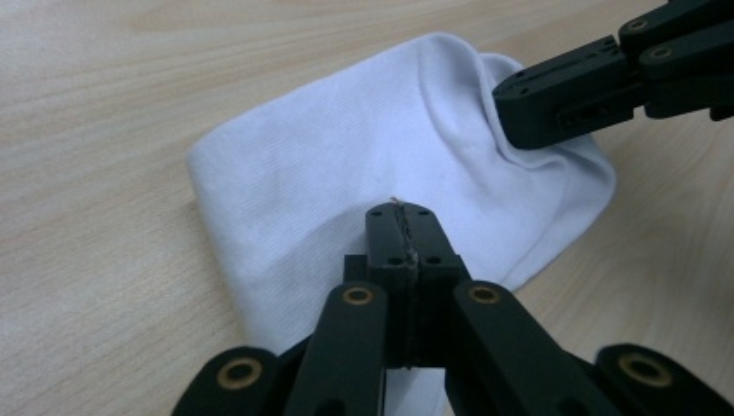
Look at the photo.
the point at (542,290)/the point at (56,99) farther from lens ... the point at (542,290)
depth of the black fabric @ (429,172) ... black fabric not found
the fabric @ (347,182) to the point at (25,267) dist ... 8 cm
the point at (592,243) distance from viewpoint ... 16 cm
